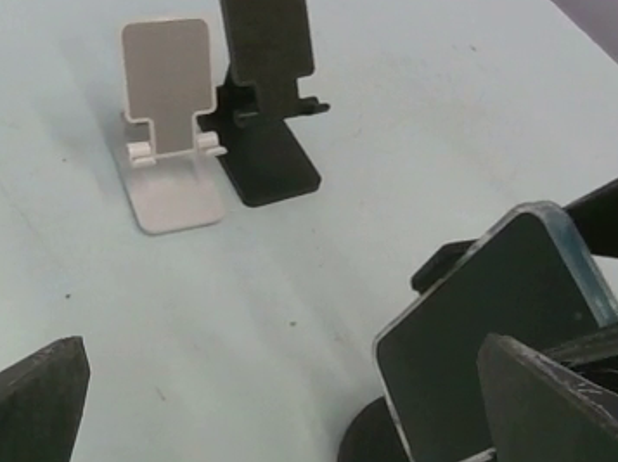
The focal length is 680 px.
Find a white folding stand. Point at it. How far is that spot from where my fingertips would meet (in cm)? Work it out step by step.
Where the fingertips would meet: at (281, 337), depth: about 14.9 cm
White folding stand: at (167, 52), depth: about 45.0 cm
Ahead = object depth - fingertip depth = 45.0 - 14.9 = 30.1 cm
Right of the fingertips: about -8.0 cm
Down from the fingertips: about -15.3 cm
Distance = sqrt(ahead^2 + right^2 + down^2) = sqrt(30.1^2 + (-8.0)^2 + (-15.3)^2) = 34.7 cm
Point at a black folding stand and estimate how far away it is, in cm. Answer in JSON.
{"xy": [267, 163], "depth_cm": 54.4}
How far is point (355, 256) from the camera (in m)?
0.517
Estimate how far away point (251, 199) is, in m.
0.520
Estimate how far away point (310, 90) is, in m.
0.616
